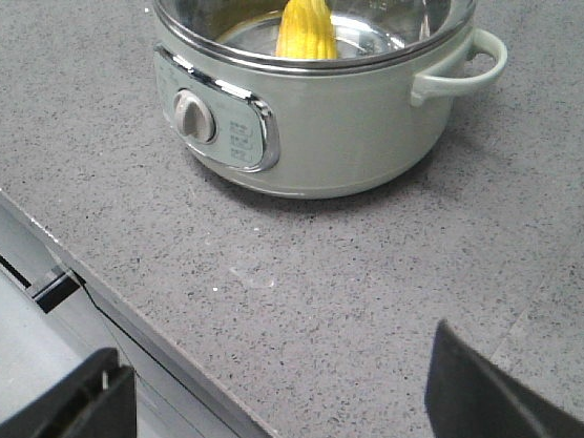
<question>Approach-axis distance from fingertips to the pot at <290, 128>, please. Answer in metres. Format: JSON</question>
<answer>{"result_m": 0.250}</answer>
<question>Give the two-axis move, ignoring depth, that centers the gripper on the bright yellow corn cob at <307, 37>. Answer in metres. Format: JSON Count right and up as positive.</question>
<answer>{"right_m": 0.025, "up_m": 0.077}</answer>
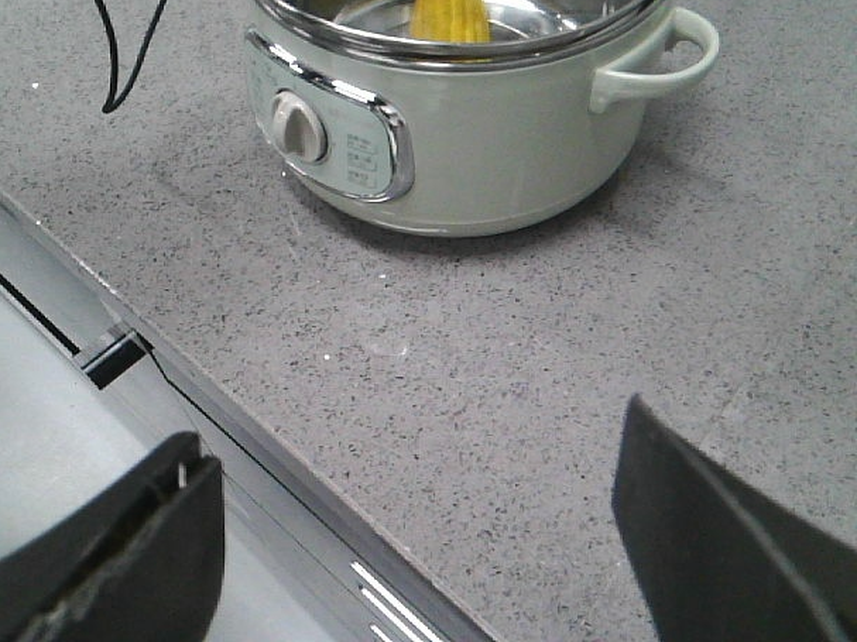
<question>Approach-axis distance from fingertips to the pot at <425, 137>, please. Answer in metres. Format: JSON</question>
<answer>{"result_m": 0.251}</answer>
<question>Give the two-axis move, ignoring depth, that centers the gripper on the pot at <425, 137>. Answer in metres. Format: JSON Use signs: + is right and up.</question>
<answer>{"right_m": 0.007, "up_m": 0.019}</answer>
